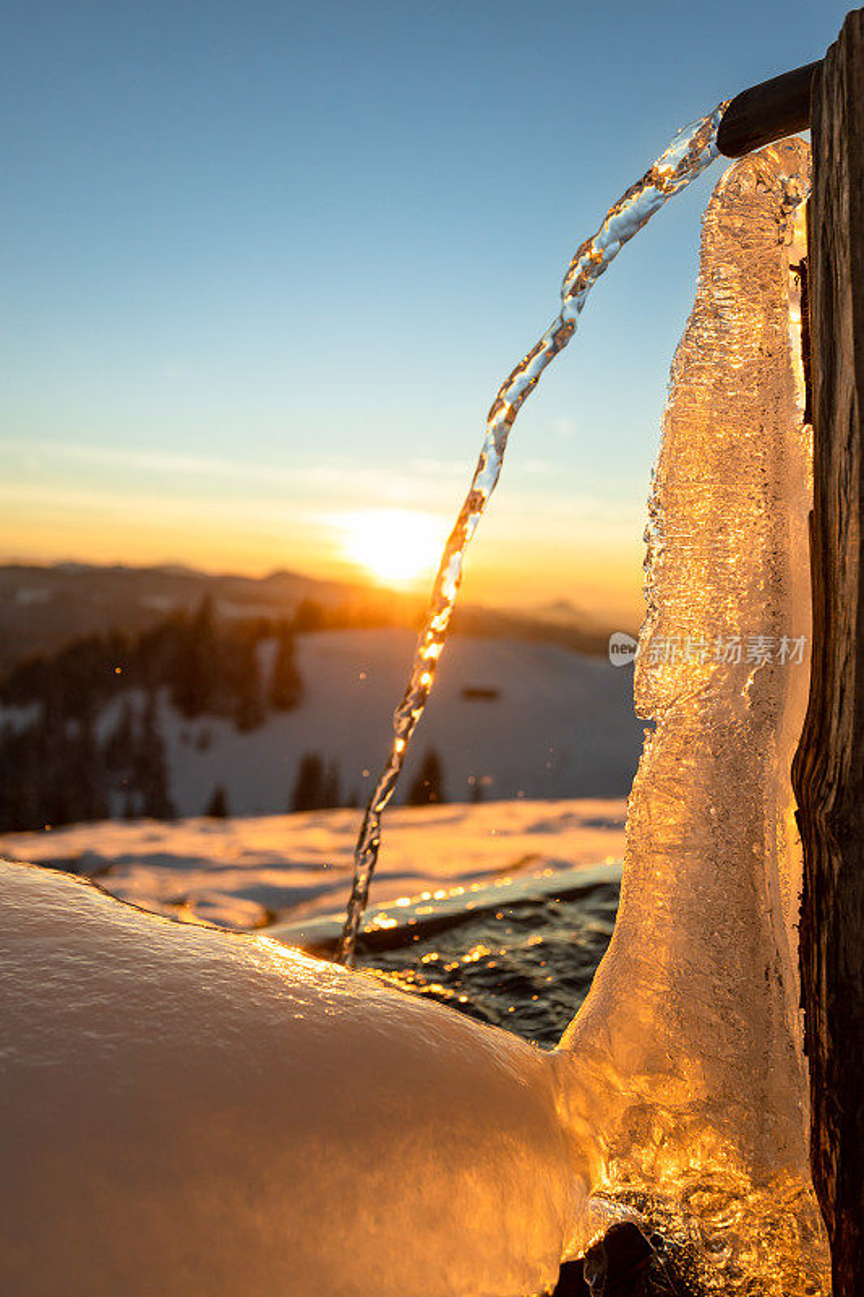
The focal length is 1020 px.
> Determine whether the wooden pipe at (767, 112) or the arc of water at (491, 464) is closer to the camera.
wooden pipe
